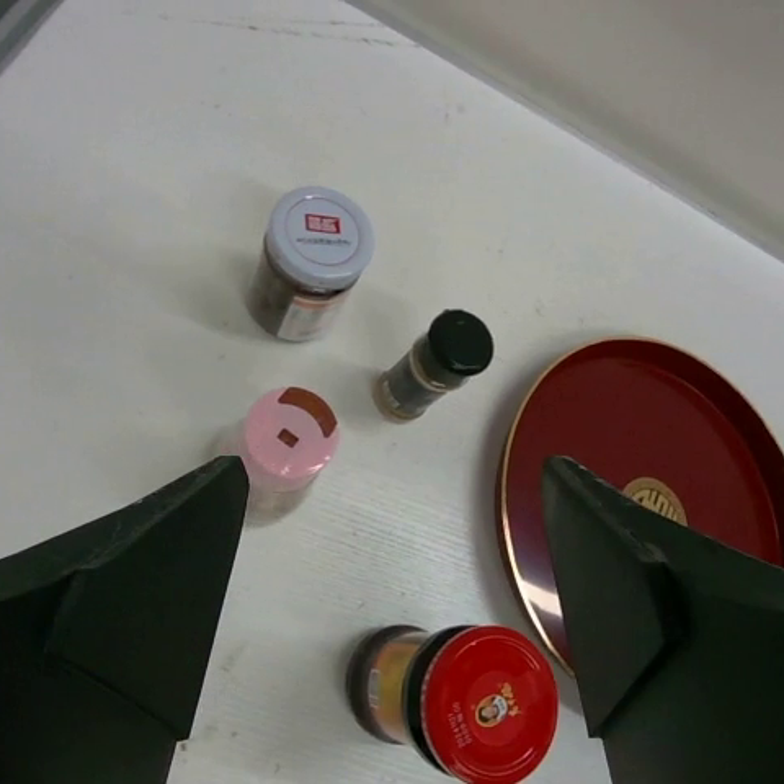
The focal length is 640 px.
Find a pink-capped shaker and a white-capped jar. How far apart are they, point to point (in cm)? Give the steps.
Pink-capped shaker: at (286, 440), depth ≈ 30.7 cm
White-capped jar: at (319, 244), depth ≈ 36.2 cm
Offset in the image plane ≈ 10.8 cm
Depth offset = 36.2 - 30.7 = 5.5 cm
Straight-line distance = √(offset in the image plane² + depth offset²) = √(10.8² + 5.5²) = 12.1 cm
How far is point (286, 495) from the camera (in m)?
0.339
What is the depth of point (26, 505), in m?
0.349
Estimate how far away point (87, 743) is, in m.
0.081
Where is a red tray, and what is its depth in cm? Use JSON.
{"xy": [636, 409], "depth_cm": 53.4}
